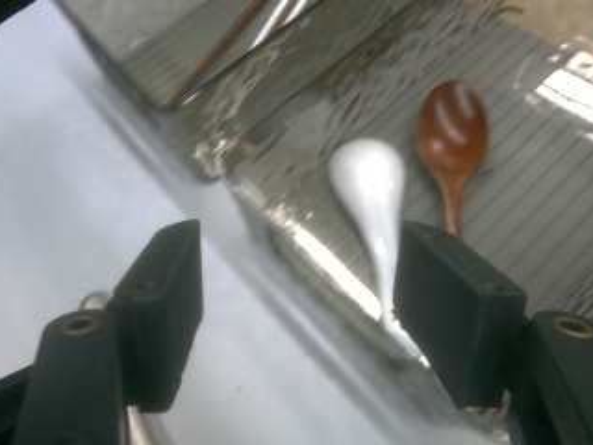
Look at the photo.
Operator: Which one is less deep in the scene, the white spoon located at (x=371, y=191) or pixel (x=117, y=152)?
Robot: the white spoon located at (x=371, y=191)
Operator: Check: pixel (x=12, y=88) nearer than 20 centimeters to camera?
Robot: no
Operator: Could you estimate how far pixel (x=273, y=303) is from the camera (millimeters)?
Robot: approx. 229 millimeters
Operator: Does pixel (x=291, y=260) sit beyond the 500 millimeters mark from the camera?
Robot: no
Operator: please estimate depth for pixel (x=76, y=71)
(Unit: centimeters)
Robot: approx. 31.7 centimeters
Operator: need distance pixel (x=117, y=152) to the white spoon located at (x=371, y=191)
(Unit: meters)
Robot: approx. 0.181 meters
